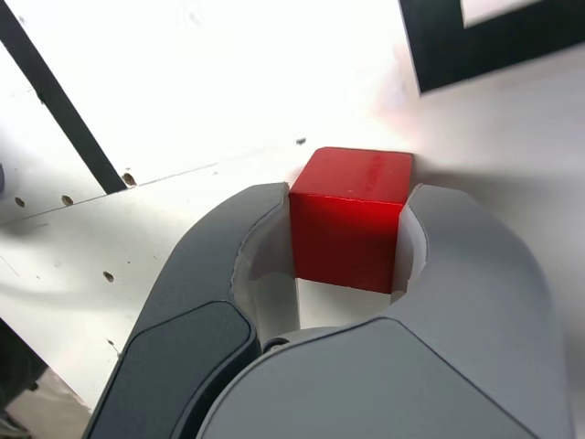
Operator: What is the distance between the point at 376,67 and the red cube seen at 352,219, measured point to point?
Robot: 6.1 cm
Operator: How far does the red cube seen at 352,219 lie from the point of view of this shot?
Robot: 11.6 cm
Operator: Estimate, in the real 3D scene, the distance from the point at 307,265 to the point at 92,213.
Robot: 17.5 cm
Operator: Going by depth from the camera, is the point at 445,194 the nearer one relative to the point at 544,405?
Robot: no
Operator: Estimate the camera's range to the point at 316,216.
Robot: 12.1 cm
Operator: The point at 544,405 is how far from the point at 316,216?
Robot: 8.1 cm
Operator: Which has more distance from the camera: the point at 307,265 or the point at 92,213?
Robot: the point at 92,213
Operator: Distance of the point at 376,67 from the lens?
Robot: 13.3 cm
